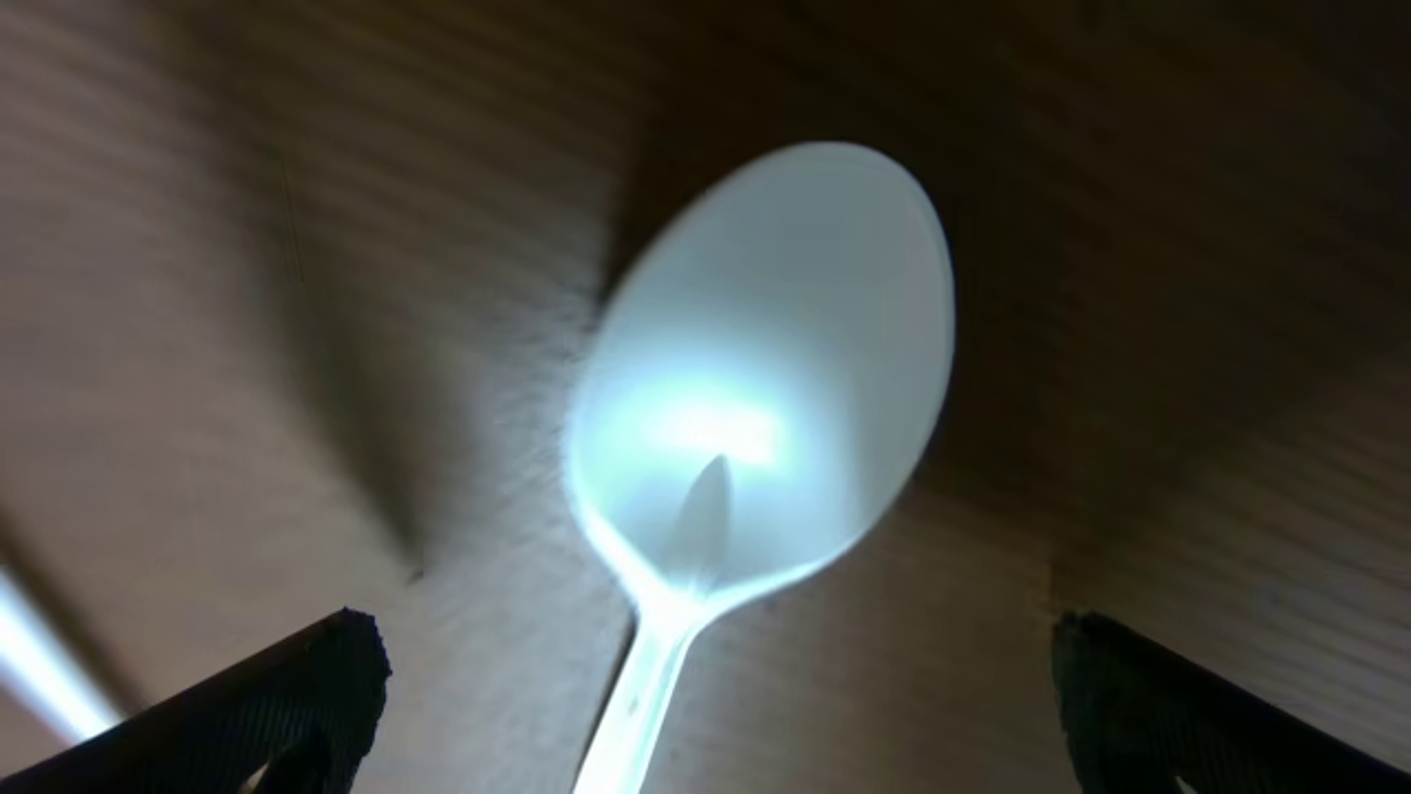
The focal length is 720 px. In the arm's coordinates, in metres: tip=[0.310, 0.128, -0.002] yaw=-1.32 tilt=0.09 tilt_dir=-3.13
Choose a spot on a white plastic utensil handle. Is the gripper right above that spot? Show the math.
White plastic utensil handle: pixel (629, 726)
Going straight down, the gripper lands at: (706, 613)
Error right in the picture ≈ -0.014 m
Error up in the picture ≈ -0.034 m
Picture right, in the arm's axes = (cos(yaw), sin(yaw)) = (cos(-1.32), sin(-1.32)) = (0.248, -0.969)
Picture up, in the arm's axes = (-sin(yaw), cos(yaw)) = (0.969, 0.248)
Move = error right * picture right + error up * picture up = -0.014 * (0.248, -0.969) + (-0.034) * (0.969, 0.248) = (-0.036, 0.005) m
New position = tip + move = (0.310, 0.128) + (-0.036, 0.005) = (0.274, 0.133) m
Length of the move = sqrt((-0.036)^2 + 0.005^2) = 0.036 m
Lined up (within 0.02 m)? 0.036 >= 0.02, so no
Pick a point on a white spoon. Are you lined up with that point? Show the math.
White spoon: pixel (761, 389)
Going straight down, the gripper lands at: (706, 613)
Error right in the picture ≈ 0.006 m
Error up in the picture ≈ 0.038 m
Picture right, in the arm's axes = (cos(yaw), sin(yaw)) = (cos(-1.32), sin(-1.32)) = (0.248, -0.969)
Picture up, in the arm's axes = (-sin(yaw), cos(yaw)) = (0.969, 0.248)
Move = error right * picture right + error up * picture up = 0.006 * (0.248, -0.969) + 0.038 * (0.969, 0.248) = (0.038, 0.004) m
New position = tip + move = (0.310, 0.128) + (0.038, 0.004) = (0.348, 0.132) m
Length of the move = sqrt(0.038^2 + 0.004^2) = 0.038 m
Lined up (within 0.02 m)? 0.038 >= 0.02, so no
